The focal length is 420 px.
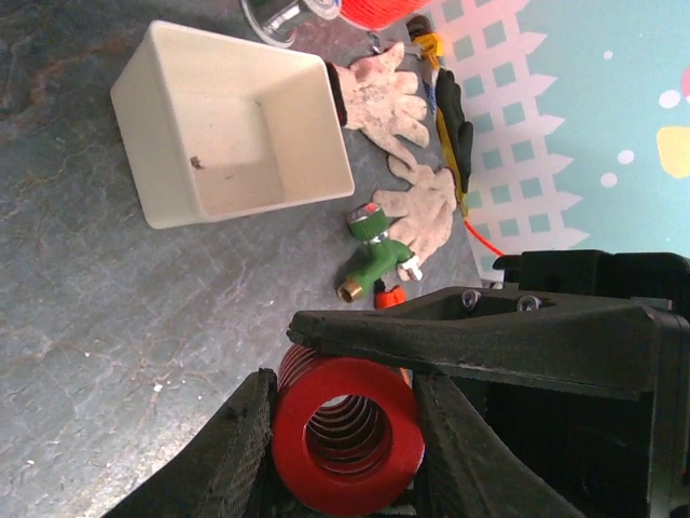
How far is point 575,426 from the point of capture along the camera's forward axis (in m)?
0.10

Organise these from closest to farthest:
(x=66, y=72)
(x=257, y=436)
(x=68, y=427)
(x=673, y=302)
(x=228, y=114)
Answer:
(x=257, y=436)
(x=673, y=302)
(x=68, y=427)
(x=66, y=72)
(x=228, y=114)

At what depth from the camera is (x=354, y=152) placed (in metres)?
0.47

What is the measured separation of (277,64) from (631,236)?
0.58 metres

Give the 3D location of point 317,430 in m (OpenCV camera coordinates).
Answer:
(-0.007, 0.036, 0.092)

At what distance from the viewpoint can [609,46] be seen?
0.56m

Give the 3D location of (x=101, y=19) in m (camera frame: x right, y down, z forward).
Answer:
(-0.162, -0.157, 0.269)

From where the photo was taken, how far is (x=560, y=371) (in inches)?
3.55

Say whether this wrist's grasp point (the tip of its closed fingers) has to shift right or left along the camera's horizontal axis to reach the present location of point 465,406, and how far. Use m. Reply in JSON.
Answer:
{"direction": "right", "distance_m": 0.021}

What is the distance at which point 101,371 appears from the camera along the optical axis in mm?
242

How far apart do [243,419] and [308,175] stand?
29.5 centimetres

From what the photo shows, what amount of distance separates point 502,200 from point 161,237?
0.60 metres

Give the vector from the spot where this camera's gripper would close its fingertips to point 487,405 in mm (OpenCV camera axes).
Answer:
(41, 10, 32)

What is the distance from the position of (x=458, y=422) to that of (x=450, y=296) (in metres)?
0.07

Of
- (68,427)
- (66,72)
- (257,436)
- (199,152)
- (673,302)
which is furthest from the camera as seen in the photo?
(199,152)

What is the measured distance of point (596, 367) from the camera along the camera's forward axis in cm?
9.1

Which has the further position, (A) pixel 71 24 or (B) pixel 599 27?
(B) pixel 599 27

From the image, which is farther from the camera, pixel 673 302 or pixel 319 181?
pixel 319 181

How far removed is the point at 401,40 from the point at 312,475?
0.63m

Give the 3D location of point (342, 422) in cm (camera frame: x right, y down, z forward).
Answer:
(-0.2, 3.6, 9.5)

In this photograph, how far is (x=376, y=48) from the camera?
20.91 inches

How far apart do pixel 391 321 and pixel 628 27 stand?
0.66m

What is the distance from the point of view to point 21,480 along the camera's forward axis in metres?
0.21

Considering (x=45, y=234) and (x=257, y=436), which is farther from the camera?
(x=45, y=234)

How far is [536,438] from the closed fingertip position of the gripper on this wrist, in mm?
52

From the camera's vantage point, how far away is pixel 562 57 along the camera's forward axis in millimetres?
598

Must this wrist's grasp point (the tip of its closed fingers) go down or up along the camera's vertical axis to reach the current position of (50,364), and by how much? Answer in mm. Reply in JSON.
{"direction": "down", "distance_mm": 20}
